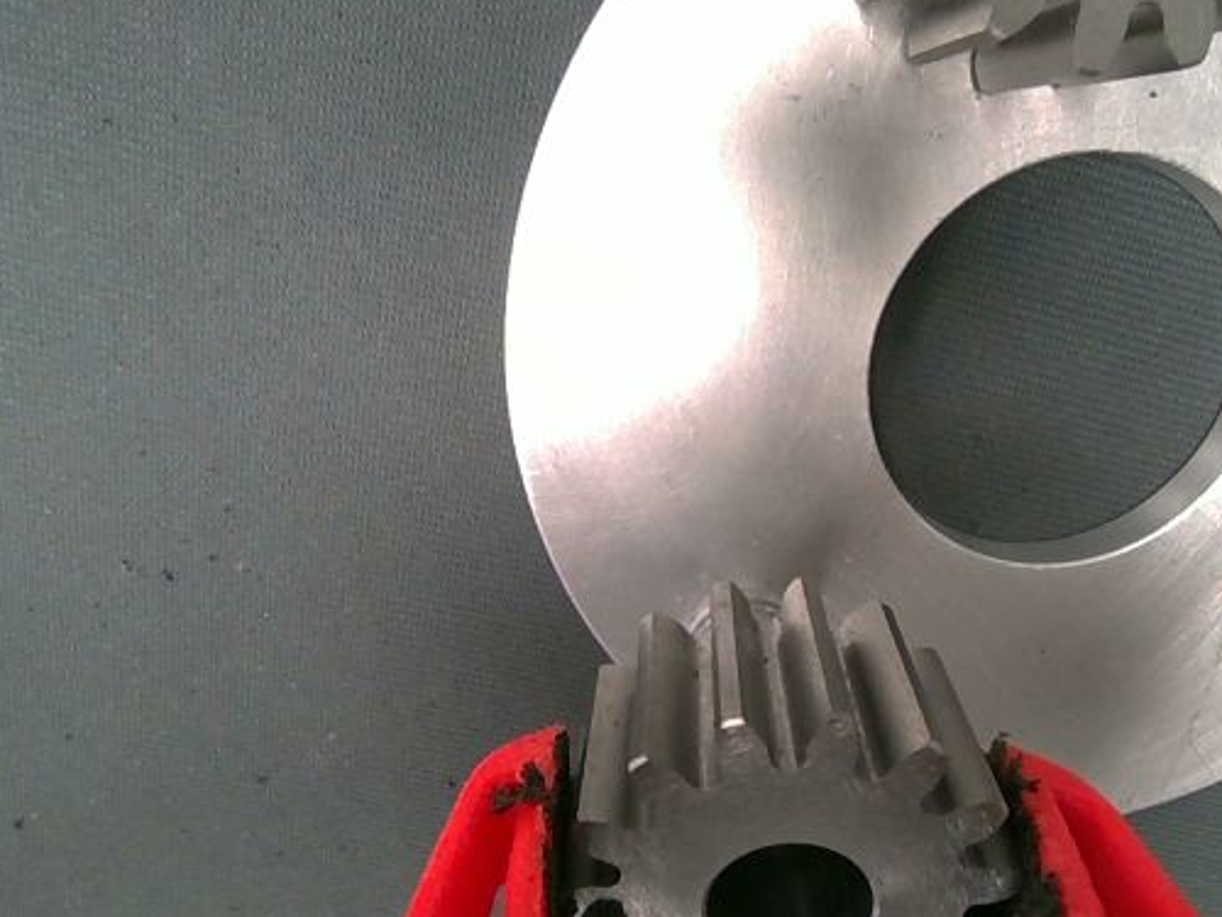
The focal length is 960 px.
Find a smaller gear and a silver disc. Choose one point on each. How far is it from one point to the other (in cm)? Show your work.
Smaller gear: pixel (785, 891), depth ≈ 8.9 cm
Silver disc: pixel (670, 436), depth ≈ 11.7 cm
Gap across the image ≈ 4.7 cm
Depth gap = 11.7 - 8.9 = 2.8 cm
Total distance = √(gap across the image² + depth gap²) = √(4.7² + 2.8²) = 5.5 cm
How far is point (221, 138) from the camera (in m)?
0.110
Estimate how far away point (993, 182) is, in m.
0.111
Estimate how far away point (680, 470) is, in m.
0.119
